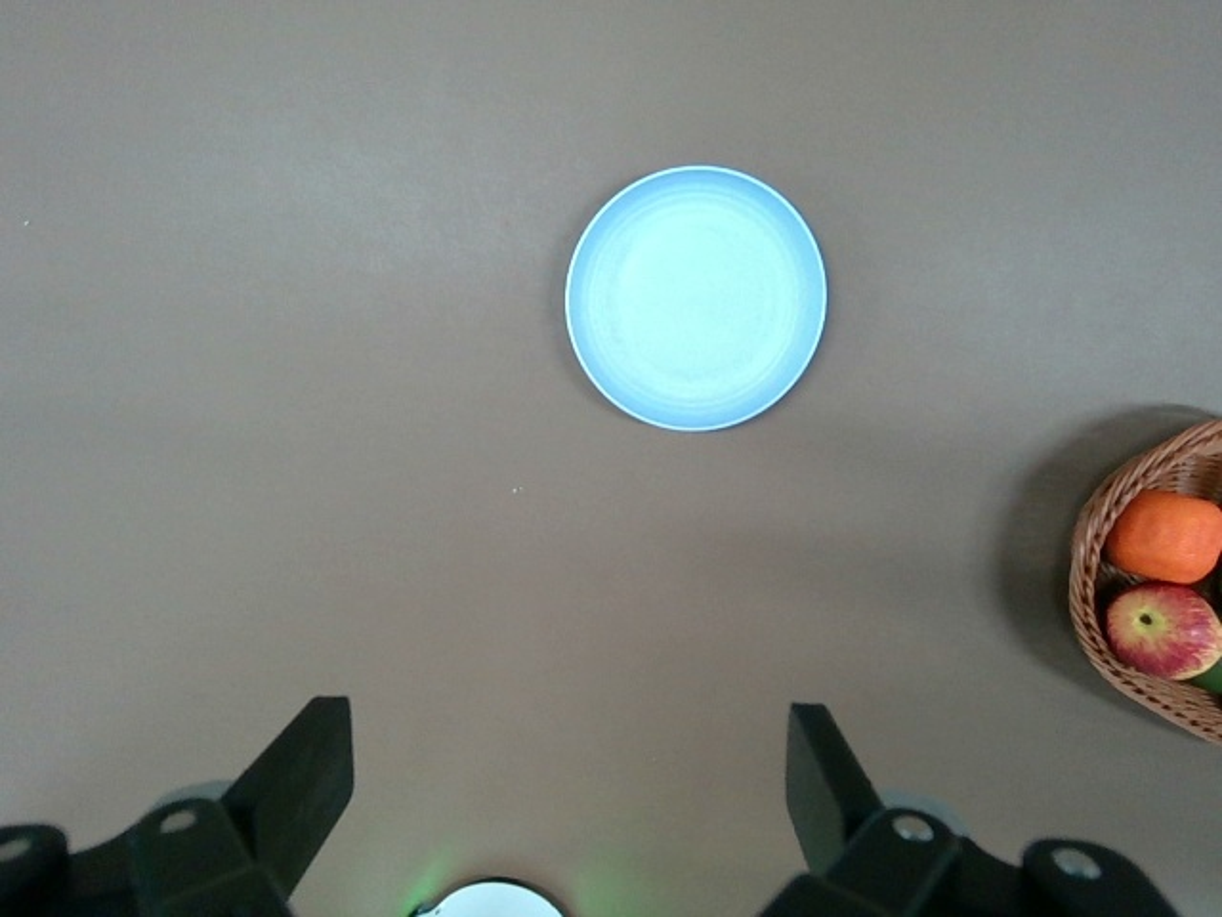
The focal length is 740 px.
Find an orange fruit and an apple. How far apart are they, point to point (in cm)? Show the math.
Orange fruit: pixel (1165, 535), depth ≈ 53.5 cm
Apple: pixel (1165, 629), depth ≈ 53.2 cm
Gap in the image plane ≈ 6.8 cm
Depth gap = 53.5 − 53.2 = 0.3 cm
Straight-line distance = √(gap in the image plane² + depth gap²) = √(6.8² + 0.3²) = 6.8 cm
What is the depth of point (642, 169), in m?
0.57
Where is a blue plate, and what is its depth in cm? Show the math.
Location: (697, 281)
Edge pixels: (696, 167), (696, 430)
Size in the image = 430 − 167 = 263 px
True size ≈ 20.1 cm
Distance from the camera = focal length × true size ÷ size in the image = 740 × 20.1 ÷ 263 = 56.6 cm
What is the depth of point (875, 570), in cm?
63.0
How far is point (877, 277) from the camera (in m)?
0.58
